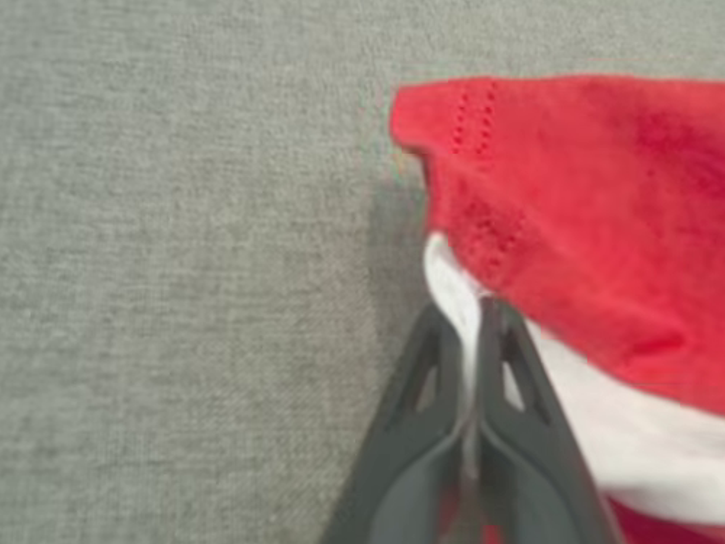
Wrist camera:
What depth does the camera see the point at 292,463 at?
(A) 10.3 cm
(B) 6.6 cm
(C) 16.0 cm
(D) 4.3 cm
A
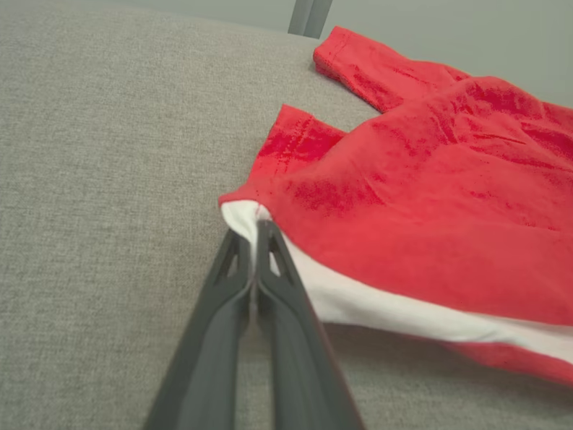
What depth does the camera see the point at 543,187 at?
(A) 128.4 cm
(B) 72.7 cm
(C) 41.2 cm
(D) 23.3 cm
D
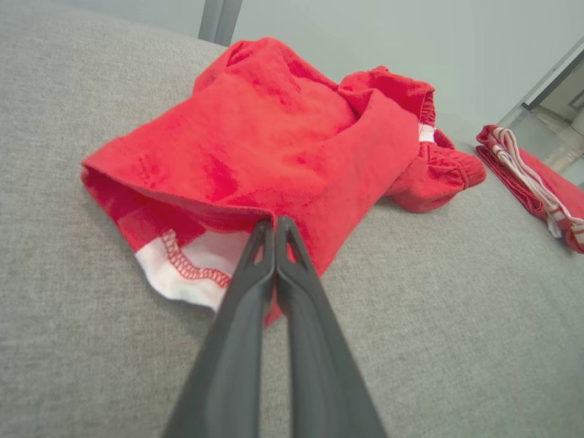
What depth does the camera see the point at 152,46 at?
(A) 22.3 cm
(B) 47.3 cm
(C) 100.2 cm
A
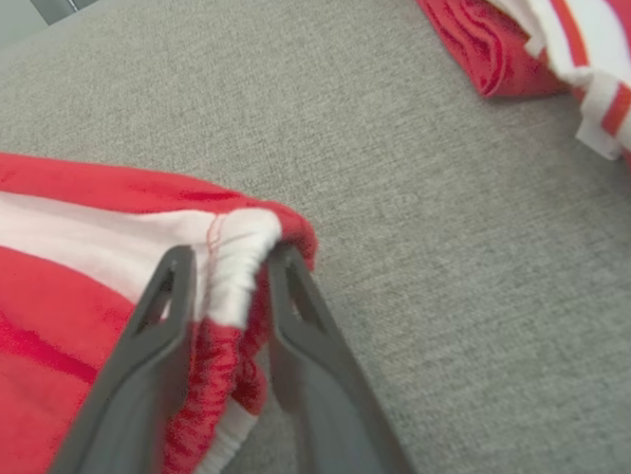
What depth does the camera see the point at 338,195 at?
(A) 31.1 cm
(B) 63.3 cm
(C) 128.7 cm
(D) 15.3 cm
D
